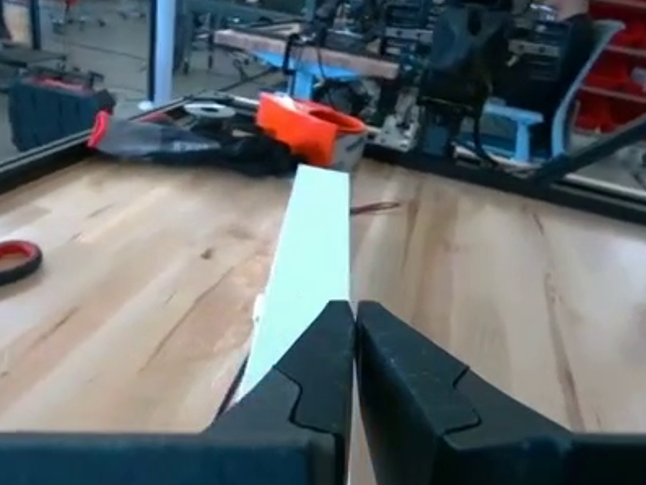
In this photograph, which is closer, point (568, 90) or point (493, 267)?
point (493, 267)

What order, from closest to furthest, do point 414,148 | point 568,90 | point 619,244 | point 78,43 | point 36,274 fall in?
point 36,274 < point 619,244 < point 414,148 < point 568,90 < point 78,43

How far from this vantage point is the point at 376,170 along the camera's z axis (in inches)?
28.38

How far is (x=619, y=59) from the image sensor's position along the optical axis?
300.8 cm

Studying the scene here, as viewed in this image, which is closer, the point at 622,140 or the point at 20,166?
the point at 20,166

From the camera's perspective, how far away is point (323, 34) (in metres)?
2.20

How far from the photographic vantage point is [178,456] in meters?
0.04

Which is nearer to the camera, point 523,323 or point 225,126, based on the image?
point 523,323

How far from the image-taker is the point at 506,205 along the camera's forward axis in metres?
0.68

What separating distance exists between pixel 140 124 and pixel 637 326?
22.30 inches

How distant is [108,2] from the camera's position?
16.380 ft

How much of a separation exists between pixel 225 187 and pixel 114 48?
4734 mm

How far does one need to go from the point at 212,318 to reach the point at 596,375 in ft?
0.93

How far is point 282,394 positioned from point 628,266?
60.8cm

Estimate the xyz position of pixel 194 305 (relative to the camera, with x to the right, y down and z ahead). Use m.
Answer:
(-0.095, 0.046, 0.385)

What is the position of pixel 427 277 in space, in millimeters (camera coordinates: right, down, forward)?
(93, 31, 477)

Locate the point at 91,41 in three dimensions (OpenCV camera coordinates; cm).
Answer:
(-213.4, -185.5, 475.0)

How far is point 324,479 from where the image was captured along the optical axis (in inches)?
1.40

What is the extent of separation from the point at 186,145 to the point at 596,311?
470mm

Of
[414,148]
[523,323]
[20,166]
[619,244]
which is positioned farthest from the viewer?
[414,148]

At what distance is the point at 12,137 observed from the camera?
3.01 metres

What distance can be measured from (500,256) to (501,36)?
21.5 centimetres

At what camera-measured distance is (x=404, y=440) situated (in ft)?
0.24
